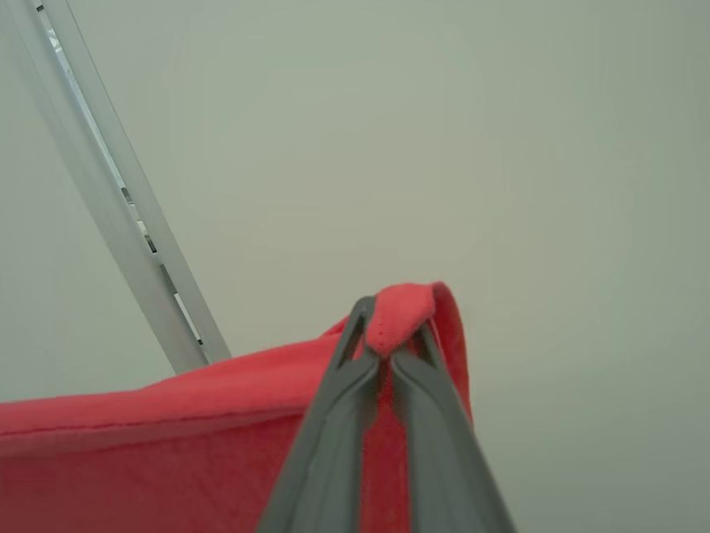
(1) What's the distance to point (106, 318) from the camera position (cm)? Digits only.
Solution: 52.8
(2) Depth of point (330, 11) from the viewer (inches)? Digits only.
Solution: 16.9
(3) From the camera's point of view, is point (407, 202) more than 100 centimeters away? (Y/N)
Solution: N
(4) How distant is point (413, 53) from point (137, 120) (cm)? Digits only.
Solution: 32.1
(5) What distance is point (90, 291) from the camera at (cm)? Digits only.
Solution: 52.2
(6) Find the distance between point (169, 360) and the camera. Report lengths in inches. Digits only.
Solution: 21.1
